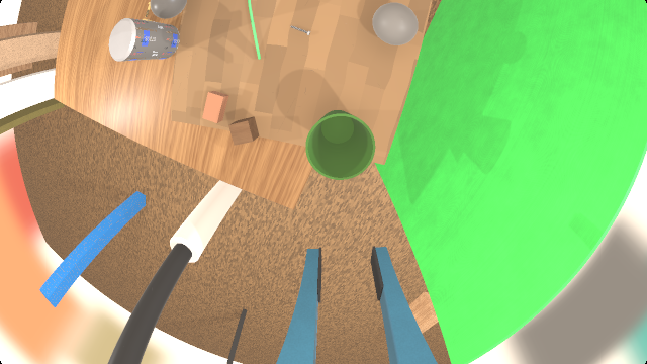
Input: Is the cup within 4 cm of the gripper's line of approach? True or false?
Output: true
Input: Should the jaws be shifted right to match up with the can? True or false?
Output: false
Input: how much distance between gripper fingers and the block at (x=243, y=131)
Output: 28.0 cm
